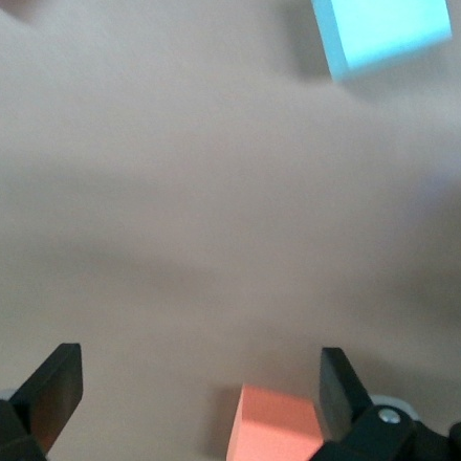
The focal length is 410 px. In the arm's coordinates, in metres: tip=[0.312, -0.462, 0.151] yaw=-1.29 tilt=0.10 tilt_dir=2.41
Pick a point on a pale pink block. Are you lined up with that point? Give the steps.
Pale pink block: at (277, 426)
Spot straight below the gripper: (232, 263)
Error right in the picture ≈ 0.034 m
Error up in the picture ≈ -0.102 m
Picture right, in the arm's axes = (cos(yaw), sin(yaw)) = (cos(-1.29), sin(-1.29)) = (0.277, -0.961)
Picture up, in the arm's axes = (-sin(yaw), cos(yaw)) = (0.961, 0.277)
Move = error right · picture right + error up · picture up = 0.034 · (0.277, -0.961) + (-0.102) · (0.961, 0.277) = (-0.089, -0.061) m
New position = tip + move = (0.312, -0.462) + (-0.089, -0.061) = (0.223, -0.523) m
Length of the move = √((-0.089)² + (-0.061)²) = 0.108 m
Lined up (within 0.02 m)? 0.108 ≥ 0.02, so no
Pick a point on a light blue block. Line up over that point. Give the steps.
Light blue block: at (381, 9)
Spot straight below the gripper: (232, 263)
Error right in the picture ≈ 0.093 m
Error up in the picture ≈ 0.166 m
Picture right, in the arm's axes = (cos(yaw), sin(yaw)) = (cos(-1.29), sin(-1.29)) = (0.277, -0.961)
Picture up, in the arm's axes = (-sin(yaw), cos(yaw)) = (0.961, 0.277)
Move = error right · picture right + error up · picture up = 0.093 · (0.277, -0.961) + 0.166 · (0.961, 0.277) = (0.185, -0.043) m
New position = tip + move = (0.312, -0.462) + (0.185, -0.043) = (0.497, -0.505) m
Length of the move = √(0.185² + (-0.043)²) = 0.190 m
Already lined up (within 0.02 m)? 0.190 ≥ 0.02, so no
